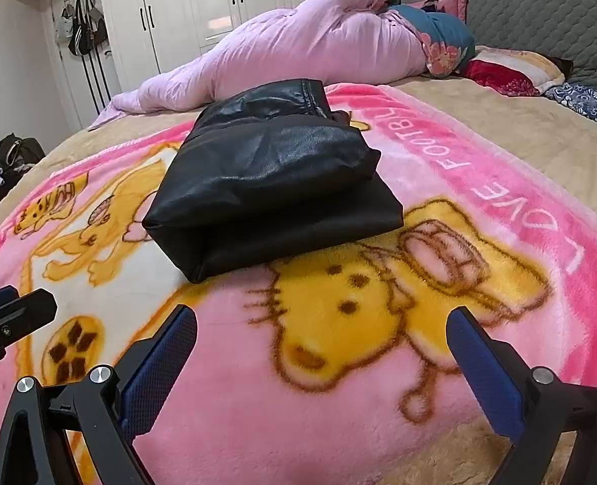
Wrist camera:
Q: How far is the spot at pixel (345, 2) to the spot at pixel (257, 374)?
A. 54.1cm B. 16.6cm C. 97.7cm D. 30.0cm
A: C. 97.7cm
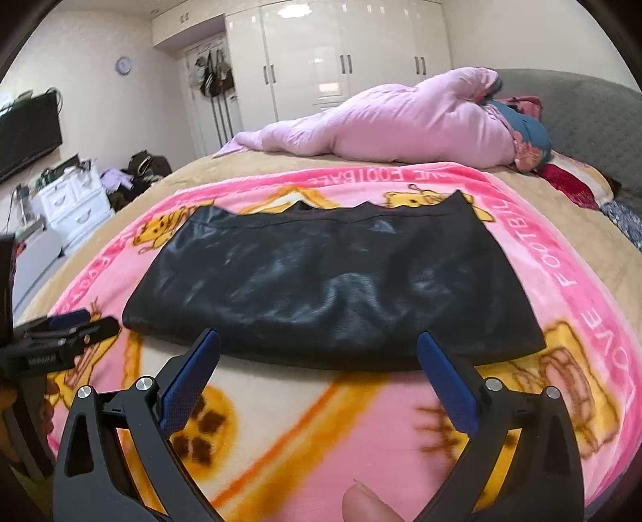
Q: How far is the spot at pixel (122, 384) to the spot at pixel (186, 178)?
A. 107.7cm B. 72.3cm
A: A. 107.7cm
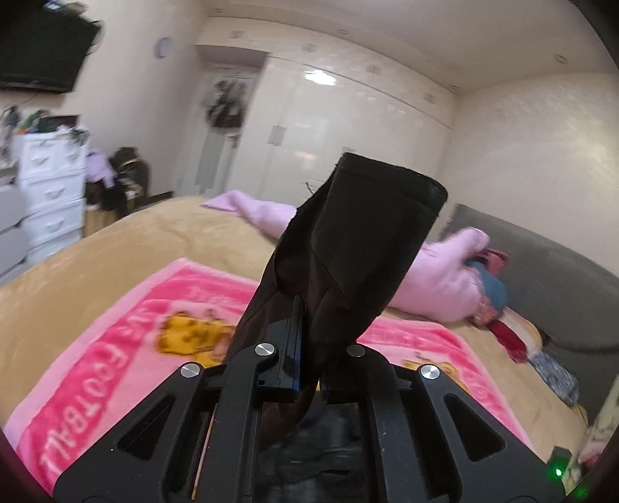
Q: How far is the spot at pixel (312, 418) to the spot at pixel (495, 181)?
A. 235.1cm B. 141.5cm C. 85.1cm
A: A. 235.1cm
